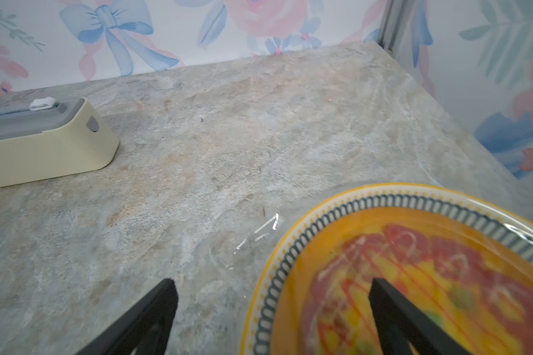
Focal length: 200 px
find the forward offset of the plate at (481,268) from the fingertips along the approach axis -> 1.0 inches
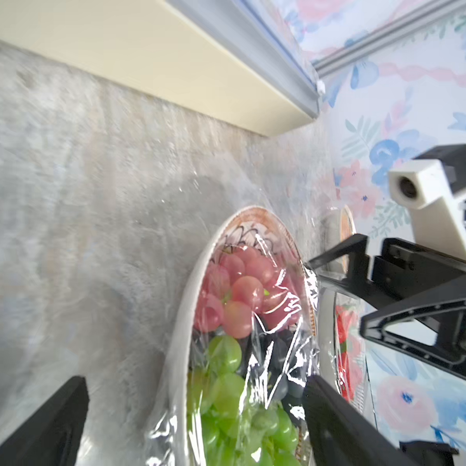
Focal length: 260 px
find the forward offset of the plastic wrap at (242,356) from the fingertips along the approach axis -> 1.2 inches
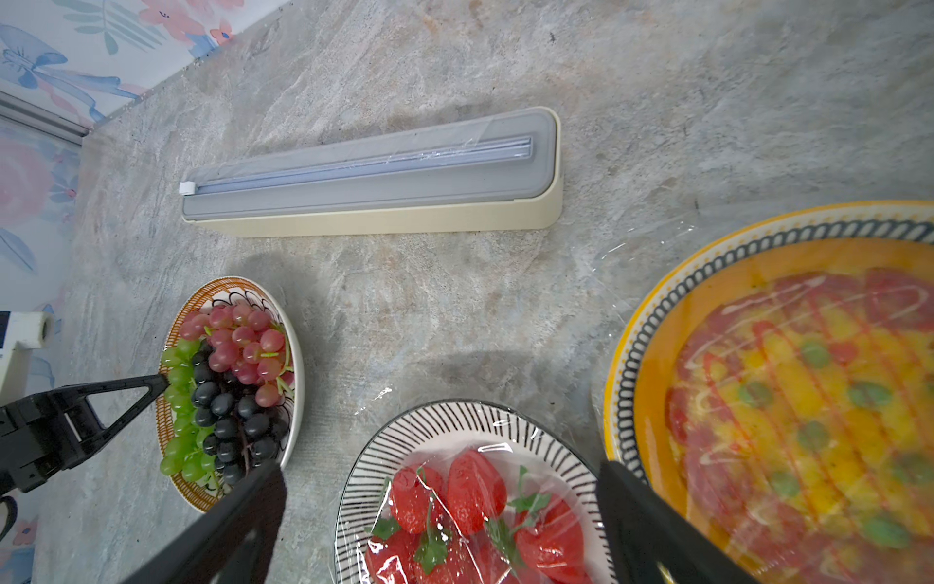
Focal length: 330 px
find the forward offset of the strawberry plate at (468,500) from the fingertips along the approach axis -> 2.7 inches
